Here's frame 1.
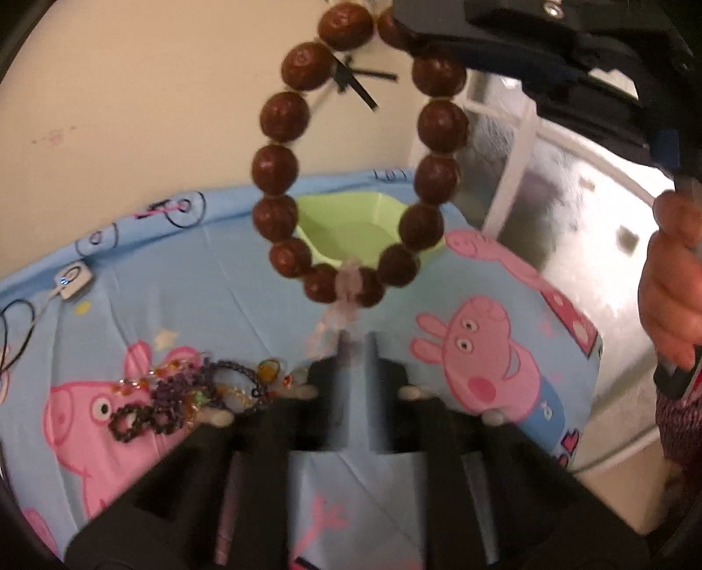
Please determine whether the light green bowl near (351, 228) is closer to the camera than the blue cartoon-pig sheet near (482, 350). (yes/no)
no
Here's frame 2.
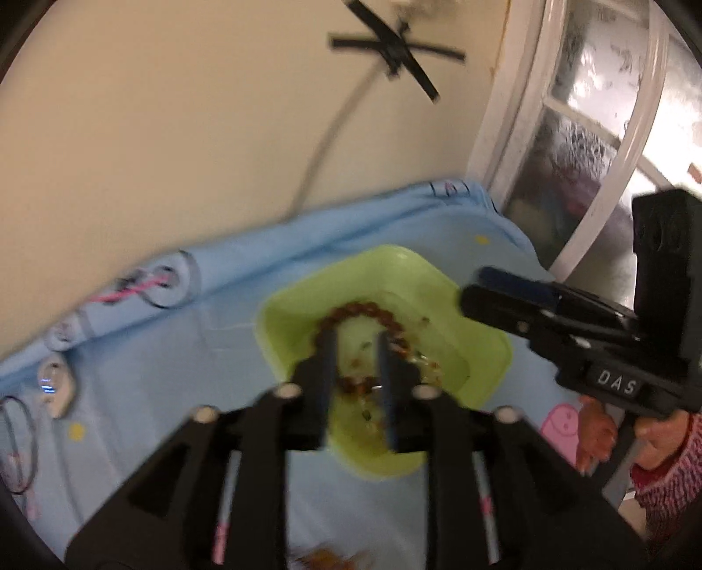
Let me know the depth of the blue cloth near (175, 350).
212 millimeters
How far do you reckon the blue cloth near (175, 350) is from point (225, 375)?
60 millimeters
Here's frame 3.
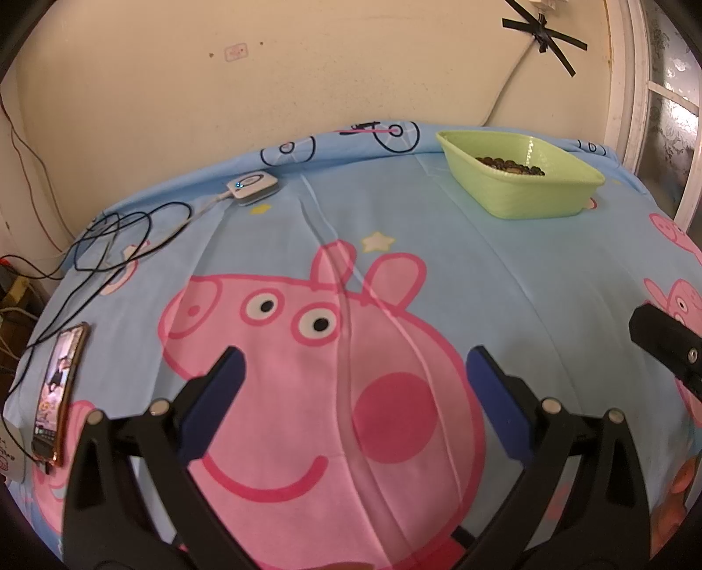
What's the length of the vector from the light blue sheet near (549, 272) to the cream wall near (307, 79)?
382 millimeters
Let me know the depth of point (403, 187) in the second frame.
400 millimeters
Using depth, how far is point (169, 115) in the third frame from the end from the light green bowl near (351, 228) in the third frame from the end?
341 millimeters
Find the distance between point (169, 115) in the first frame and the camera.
271 millimeters
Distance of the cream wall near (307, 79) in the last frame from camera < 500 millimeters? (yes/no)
yes
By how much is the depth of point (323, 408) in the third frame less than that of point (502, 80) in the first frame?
290 millimeters
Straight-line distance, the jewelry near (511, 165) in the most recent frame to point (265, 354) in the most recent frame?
347 millimeters
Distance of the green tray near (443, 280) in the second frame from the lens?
248 millimeters
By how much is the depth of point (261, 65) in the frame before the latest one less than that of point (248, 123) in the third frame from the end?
192 millimeters
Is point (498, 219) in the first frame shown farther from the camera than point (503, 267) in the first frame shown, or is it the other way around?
point (498, 219) in the first frame shown
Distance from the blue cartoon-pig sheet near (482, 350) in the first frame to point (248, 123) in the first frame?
469 millimeters
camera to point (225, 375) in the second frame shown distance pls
208 millimeters
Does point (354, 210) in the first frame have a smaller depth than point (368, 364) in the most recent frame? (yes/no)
no
